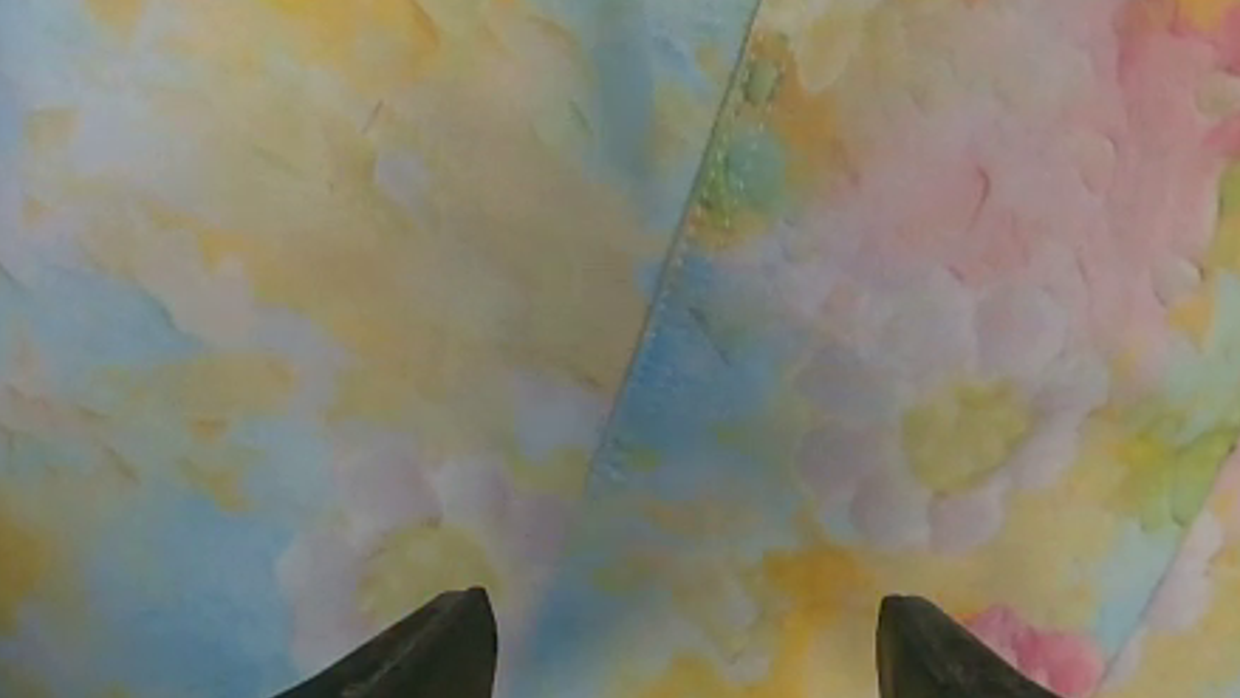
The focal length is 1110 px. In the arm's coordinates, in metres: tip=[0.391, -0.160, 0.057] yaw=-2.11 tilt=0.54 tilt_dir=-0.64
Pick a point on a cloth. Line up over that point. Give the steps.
Cloth: at (701, 224)
Spot straight below the gripper: (676, 509)
Error right in the picture ≈ 0.005 m
Error up in the picture ≈ 0.047 m
Picture right, in the arm's axes = (cos(yaw), sin(yaw)) = (cos(-2.11), sin(-2.11)) = (-0.513, -0.858)
Picture up, in the arm's axes = (-sin(yaw), cos(yaw)) = (0.858, -0.513)
Move = error right * picture right + error up * picture up = 0.005 * (-0.513, -0.858) + 0.047 * (0.858, -0.513) = (0.038, -0.028) m
Target = tip + move = (0.391, -0.160) + (0.038, -0.028) = (0.429, -0.188) m
Distance to move = sqrt(0.038^2 + (-0.028)^2) = 0.047 m
Lined up to begin with (within 0.02 m)? 0.047 >= 0.02, so no
